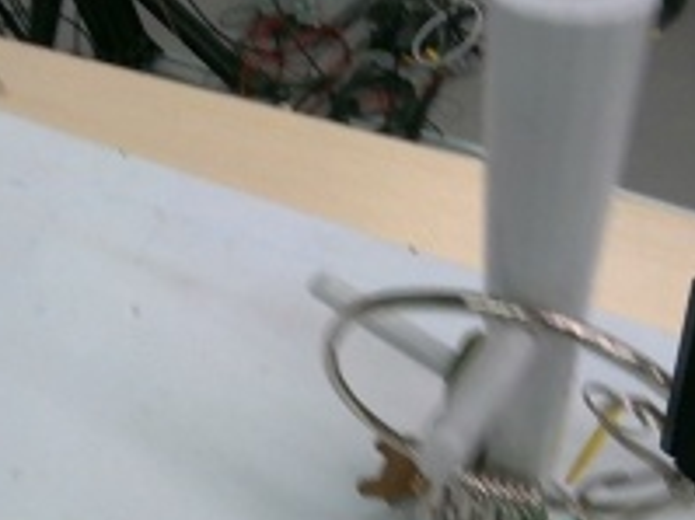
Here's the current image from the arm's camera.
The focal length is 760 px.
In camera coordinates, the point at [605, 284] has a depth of 39 cm.
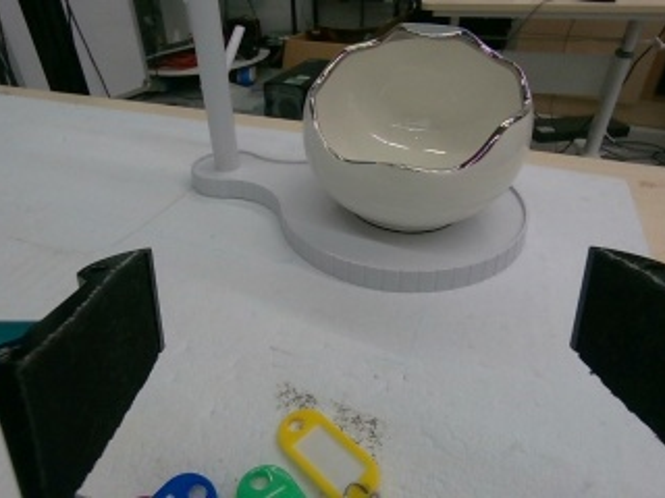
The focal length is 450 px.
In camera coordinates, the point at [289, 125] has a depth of 52 cm.
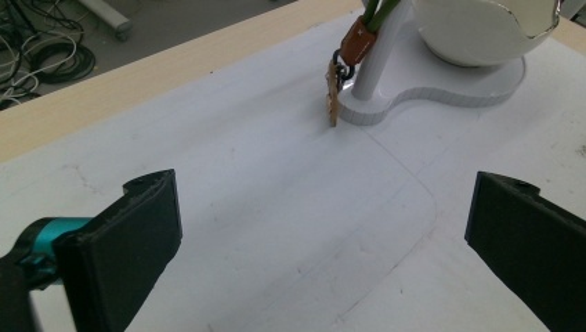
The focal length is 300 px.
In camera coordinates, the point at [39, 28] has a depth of 125 cm.
